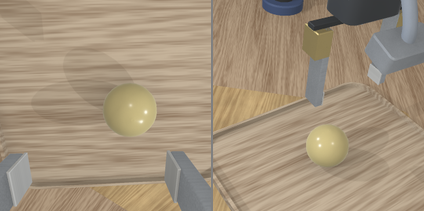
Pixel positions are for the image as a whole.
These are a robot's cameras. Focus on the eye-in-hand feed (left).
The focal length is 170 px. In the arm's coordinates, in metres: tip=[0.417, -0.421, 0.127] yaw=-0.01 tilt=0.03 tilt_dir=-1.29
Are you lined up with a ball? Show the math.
Ball: pixel (129, 110)
Spot straight below the gripper: (104, 112)
Error right in the image ≈ 0.025 m
Error up in the image ≈ 0.021 m
Image right, in the arm's axes = (cos(yaw), sin(yaw)) = (cos(-0.01), sin(-0.01)) = (1.000, -0.010)
Image up, in the arm's axes = (-sin(yaw), cos(yaw)) = (0.010, 1.000)
Move = error right × image right + error up × image up = 0.025 × (1.000, -0.010) + 0.021 × (0.010, 1.000) = (0.025, 0.021) m
Target = tip + move = (0.417, -0.421) + (0.025, 0.021) = (0.442, -0.400) m
Distance to move = √(0.025² + 0.021²) = 0.033 m
Lined up (within 0.02 m)? 0.033 ≥ 0.02, so no
